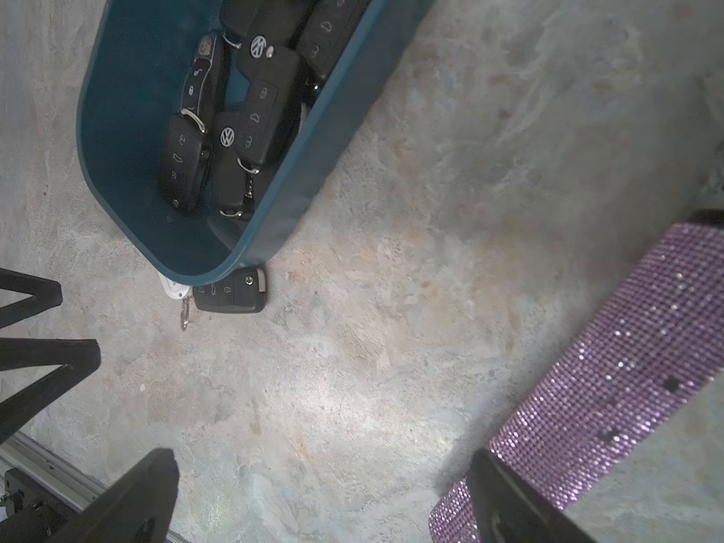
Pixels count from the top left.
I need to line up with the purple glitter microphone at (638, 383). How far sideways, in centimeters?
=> Roughly 12.7 cm to the right for the purple glitter microphone at (638, 383).
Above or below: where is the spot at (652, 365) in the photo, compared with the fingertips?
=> The spot at (652, 365) appears above the fingertips in the photo.
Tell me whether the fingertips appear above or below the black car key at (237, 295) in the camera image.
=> The fingertips appear below the black car key at (237, 295) in the camera image.
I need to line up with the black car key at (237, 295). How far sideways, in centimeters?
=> Roughly 6.5 cm to the left for the black car key at (237, 295).
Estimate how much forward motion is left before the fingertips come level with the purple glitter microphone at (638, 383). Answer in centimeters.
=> Around 3.1 cm forward.
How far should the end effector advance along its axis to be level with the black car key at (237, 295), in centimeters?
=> Estimated 14.1 cm.
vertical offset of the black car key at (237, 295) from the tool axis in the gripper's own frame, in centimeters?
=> In the tool frame, the vertical correction needed to align with the black car key at (237, 295) is 2.3 cm down.
